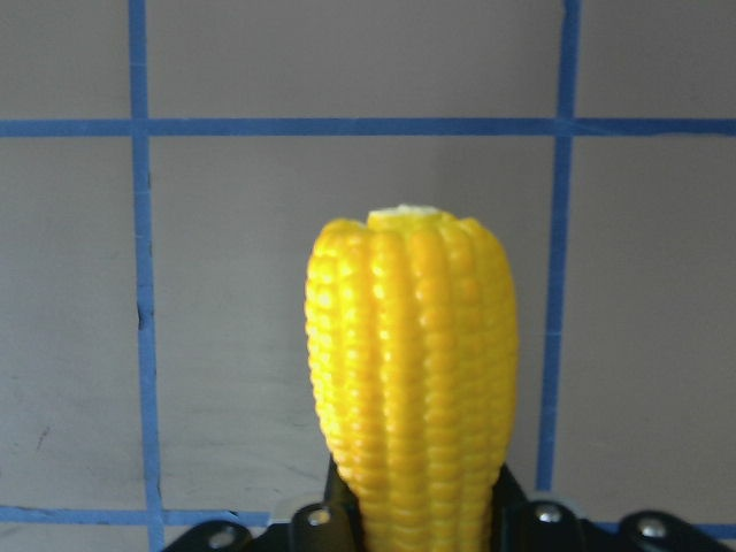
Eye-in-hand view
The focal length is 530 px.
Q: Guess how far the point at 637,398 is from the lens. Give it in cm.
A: 29.7 cm.
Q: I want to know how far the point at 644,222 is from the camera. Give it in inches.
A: 11.2 in.
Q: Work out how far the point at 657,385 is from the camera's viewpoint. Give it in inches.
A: 11.6 in.
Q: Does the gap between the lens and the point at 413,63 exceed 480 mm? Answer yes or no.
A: No.
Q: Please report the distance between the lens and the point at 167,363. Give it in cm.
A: 30.5 cm.
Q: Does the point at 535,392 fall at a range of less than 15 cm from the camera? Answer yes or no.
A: No.
